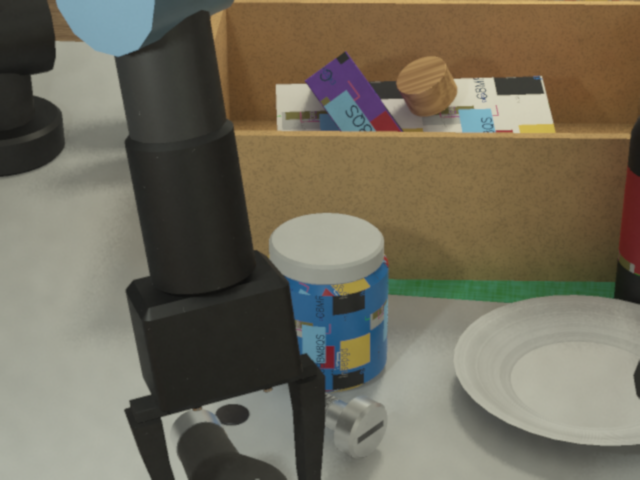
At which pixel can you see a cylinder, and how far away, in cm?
[427, 86], 117.1 cm

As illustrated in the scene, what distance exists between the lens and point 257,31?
1.328 meters

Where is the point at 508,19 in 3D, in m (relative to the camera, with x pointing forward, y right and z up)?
(1.314, 0.171, 0.200)

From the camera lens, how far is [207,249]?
2.081ft

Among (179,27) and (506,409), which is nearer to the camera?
(179,27)

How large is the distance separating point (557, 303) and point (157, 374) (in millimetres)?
468

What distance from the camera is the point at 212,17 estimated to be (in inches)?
50.44

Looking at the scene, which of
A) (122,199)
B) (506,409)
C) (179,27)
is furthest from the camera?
(122,199)

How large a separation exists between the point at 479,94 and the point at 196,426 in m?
0.520

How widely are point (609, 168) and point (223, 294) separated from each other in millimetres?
491

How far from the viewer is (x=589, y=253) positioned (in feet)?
3.592

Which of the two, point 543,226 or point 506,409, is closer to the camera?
point 506,409

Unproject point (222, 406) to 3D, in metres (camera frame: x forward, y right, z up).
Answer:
(0.963, -0.065, -0.111)

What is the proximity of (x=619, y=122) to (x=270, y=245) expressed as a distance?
520 millimetres

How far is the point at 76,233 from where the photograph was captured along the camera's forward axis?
1.183 metres

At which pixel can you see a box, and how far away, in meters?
(350, 98), 1.117 meters

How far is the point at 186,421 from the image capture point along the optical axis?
804 millimetres

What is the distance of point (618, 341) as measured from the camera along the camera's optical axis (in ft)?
3.352

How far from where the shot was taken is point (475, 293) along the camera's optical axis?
1.092 m
